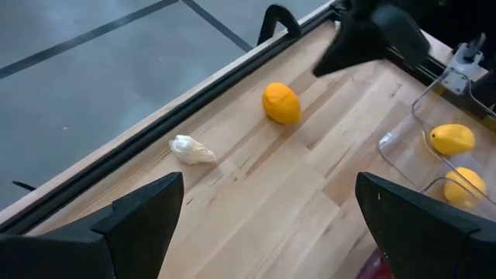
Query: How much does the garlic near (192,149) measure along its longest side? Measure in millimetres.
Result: Best guess, 59 mm.
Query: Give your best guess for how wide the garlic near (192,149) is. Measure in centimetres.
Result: About 3.5 cm across.
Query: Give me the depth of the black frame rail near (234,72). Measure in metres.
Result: I'd say 0.460 m.
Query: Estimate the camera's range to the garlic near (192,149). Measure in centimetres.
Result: I'd say 35.9 cm.
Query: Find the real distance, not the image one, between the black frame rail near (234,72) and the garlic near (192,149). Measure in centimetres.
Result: About 18.0 cm.
